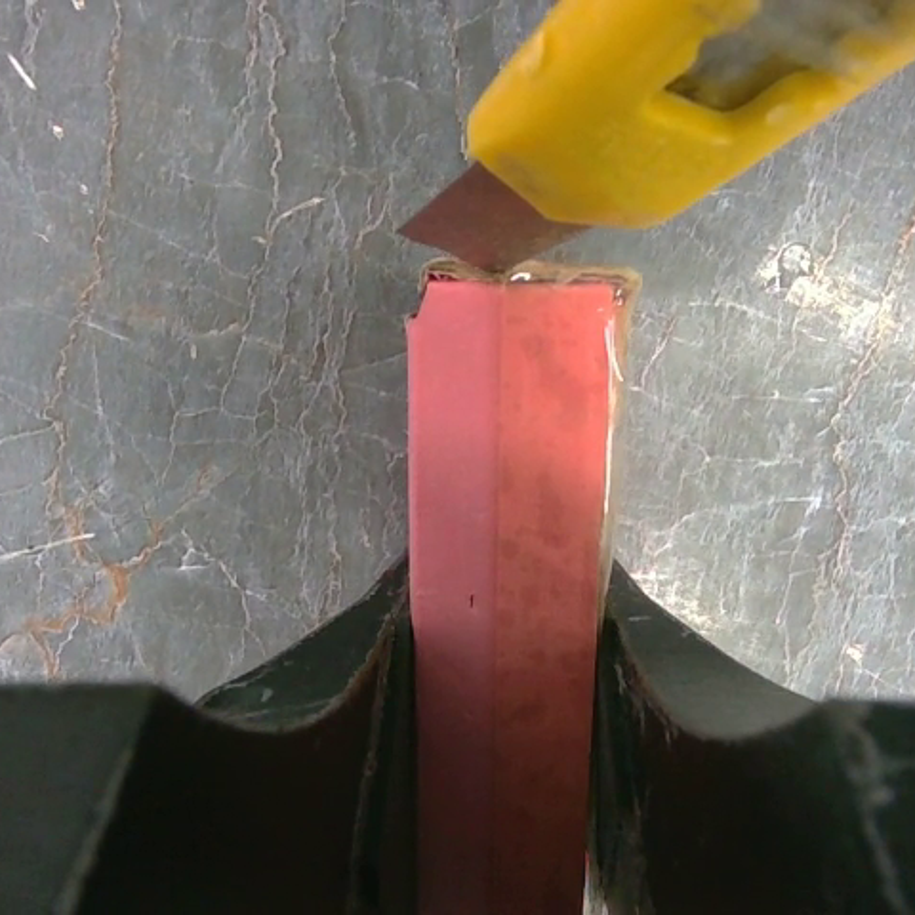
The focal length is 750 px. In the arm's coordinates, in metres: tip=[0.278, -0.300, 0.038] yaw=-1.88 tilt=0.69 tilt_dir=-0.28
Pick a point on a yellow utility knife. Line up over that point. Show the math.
Yellow utility knife: pixel (633, 103)
Where the gripper would land: (505, 556)
Gap right in the image ≈ 0.013 m
Gap up in the image ≈ 0.060 m
Image right, in the arm's axes = (cos(yaw), sin(yaw)) = (cos(-1.88), sin(-1.88)) = (-0.304, -0.953)
Image up, in the arm's axes = (-sin(yaw), cos(yaw)) = (0.953, -0.304)
Move = gap right * image right + gap up * image up = 0.013 * (-0.304, -0.953) + 0.060 * (0.953, -0.304) = (0.053, -0.031) m
Goal = tip + move = (0.278, -0.300) + (0.053, -0.031) = (0.331, -0.331) m
Length of the move = sqrt(0.053^2 + (-0.031)^2) = 0.061 m
Lined up before moving (within 0.02 m)? 0.061 >= 0.02, so no
